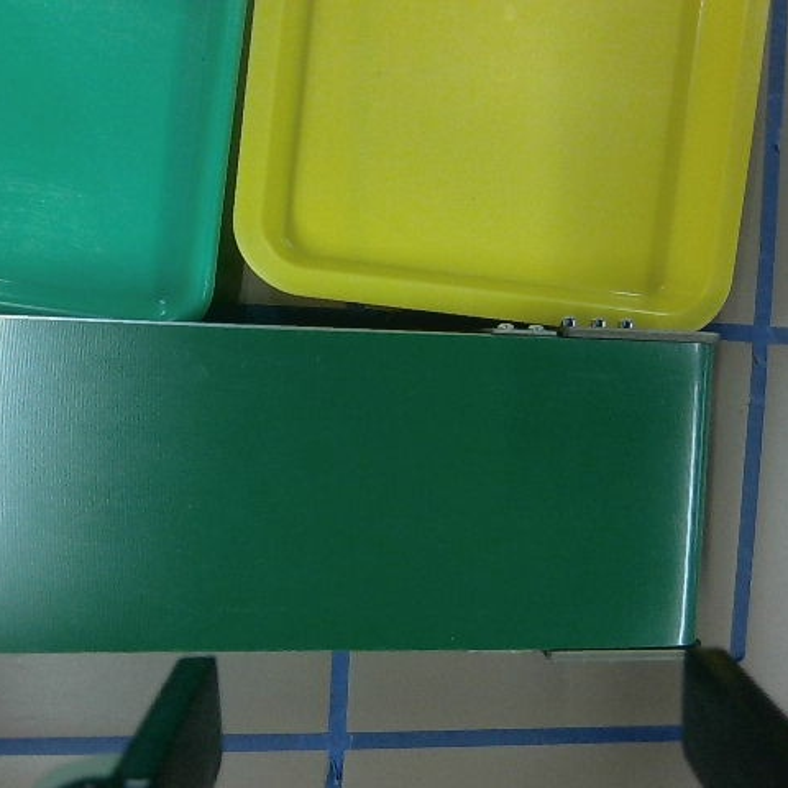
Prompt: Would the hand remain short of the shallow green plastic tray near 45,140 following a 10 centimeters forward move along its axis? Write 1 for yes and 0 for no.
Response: 1

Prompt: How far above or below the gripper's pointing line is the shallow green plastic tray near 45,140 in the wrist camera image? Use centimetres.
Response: up: 16

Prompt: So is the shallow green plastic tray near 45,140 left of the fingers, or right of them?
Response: left

